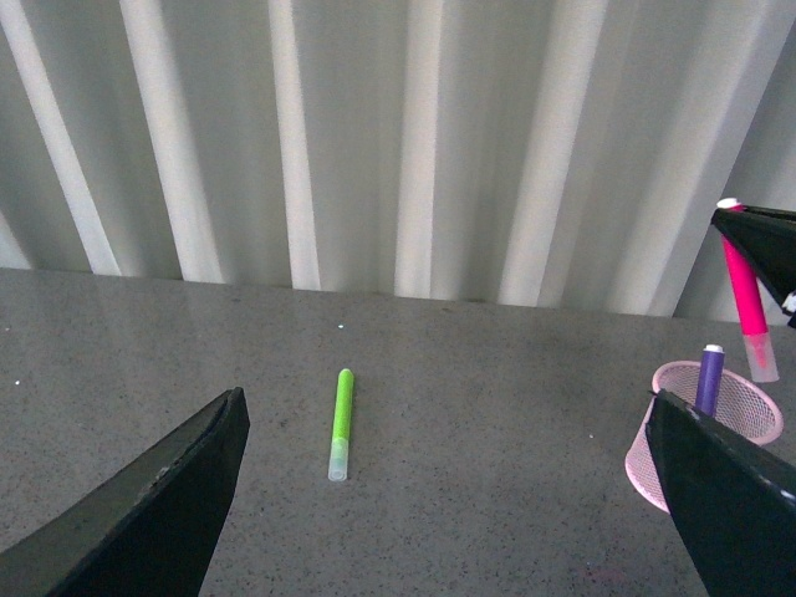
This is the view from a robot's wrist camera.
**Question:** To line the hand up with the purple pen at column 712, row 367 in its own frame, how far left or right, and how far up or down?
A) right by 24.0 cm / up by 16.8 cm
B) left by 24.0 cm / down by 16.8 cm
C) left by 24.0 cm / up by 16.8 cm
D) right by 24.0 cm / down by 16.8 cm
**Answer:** D) right by 24.0 cm / down by 16.8 cm

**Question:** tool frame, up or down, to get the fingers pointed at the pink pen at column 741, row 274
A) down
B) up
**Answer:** A) down

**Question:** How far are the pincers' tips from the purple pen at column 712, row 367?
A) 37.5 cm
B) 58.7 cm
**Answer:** A) 37.5 cm

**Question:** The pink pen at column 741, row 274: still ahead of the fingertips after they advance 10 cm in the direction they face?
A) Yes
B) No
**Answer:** A) Yes

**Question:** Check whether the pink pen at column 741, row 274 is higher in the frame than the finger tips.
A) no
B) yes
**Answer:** B) yes

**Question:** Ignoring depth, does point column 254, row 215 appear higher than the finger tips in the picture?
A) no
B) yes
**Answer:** B) yes

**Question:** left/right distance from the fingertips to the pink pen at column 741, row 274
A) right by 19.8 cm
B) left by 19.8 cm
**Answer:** A) right by 19.8 cm

